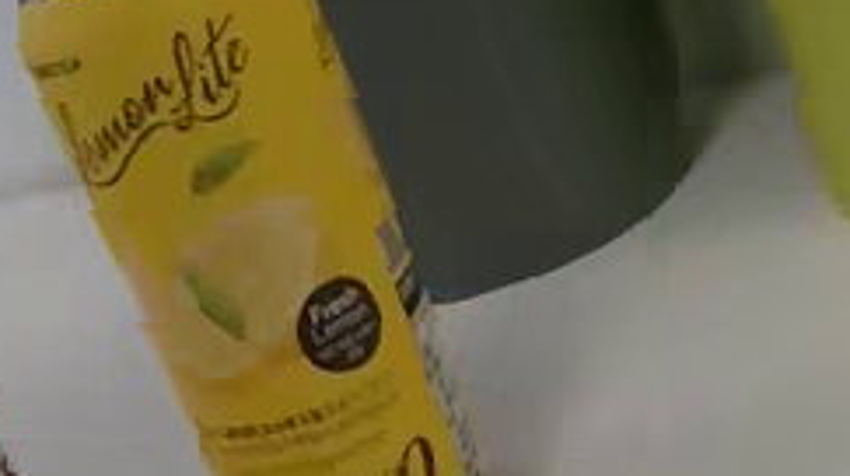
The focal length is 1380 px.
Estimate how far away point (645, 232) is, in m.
0.482
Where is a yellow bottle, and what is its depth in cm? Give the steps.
Location: (194, 71)
Opposite edges: (102, 229), (355, 117)
Apparent span = sqrt((355 - 102)^2 + (229 - 117)^2) = 277 px
Physical span ≈ 5.9 cm
Depth = focal length * physical span / apparent span = 1380 * 5.9 / 277 = 29.4 cm
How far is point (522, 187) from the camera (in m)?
0.464
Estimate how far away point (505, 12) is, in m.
0.435
